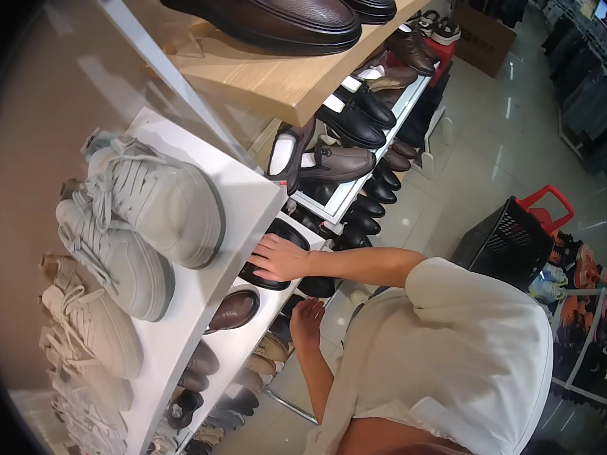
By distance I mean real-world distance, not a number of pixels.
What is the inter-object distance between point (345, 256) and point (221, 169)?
0.303 metres

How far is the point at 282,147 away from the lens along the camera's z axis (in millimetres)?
532

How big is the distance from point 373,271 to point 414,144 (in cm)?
103.4

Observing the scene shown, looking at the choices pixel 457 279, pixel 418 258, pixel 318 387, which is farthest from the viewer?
pixel 318 387

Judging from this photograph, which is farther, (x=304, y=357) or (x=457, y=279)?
(x=304, y=357)

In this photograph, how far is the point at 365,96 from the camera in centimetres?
59.1

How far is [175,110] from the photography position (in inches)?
16.25

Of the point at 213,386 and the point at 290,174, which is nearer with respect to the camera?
the point at 290,174

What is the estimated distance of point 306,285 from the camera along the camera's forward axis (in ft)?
3.138

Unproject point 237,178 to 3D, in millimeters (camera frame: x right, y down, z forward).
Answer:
(-76, -55, 256)

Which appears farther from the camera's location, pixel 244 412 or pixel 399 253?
pixel 244 412

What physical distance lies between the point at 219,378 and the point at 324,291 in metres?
0.588

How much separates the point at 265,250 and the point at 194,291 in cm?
24.3

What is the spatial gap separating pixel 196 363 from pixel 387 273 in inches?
24.48

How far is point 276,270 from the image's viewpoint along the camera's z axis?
0.481 meters

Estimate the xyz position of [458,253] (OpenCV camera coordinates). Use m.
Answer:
(0.917, 0.157, 1.166)

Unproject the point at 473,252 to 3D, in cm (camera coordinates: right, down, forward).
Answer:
(83.9, 12.7, 93.7)

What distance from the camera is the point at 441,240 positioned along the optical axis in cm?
130.6

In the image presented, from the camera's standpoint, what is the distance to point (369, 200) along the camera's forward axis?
43.90 inches

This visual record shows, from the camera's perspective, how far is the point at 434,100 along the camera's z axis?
1.021 m

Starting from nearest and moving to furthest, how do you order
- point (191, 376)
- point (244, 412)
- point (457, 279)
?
point (457, 279) < point (191, 376) < point (244, 412)

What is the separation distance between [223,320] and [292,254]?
0.288 m

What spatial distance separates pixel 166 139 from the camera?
0.301 m
